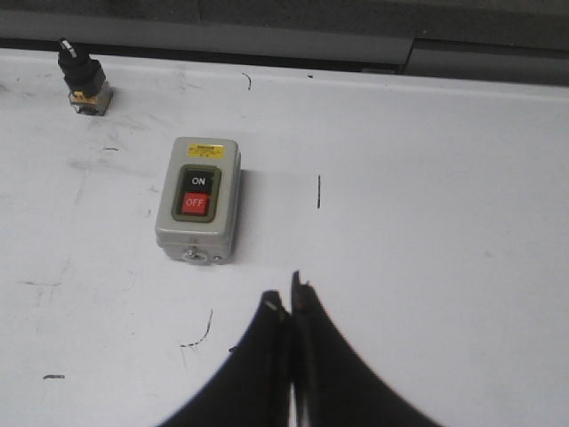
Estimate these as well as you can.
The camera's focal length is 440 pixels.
When pixel (x=198, y=212) and pixel (x=500, y=125) are compared by camera distance, the farther is pixel (x=500, y=125).
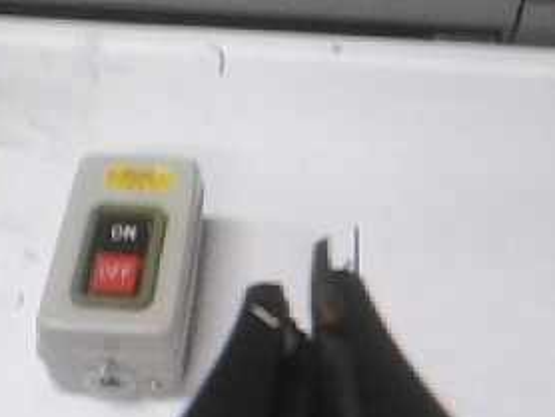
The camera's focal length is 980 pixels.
When pixel (x=478, y=94) and pixel (x=10, y=396) are compared by camera distance, the farther is pixel (x=478, y=94).
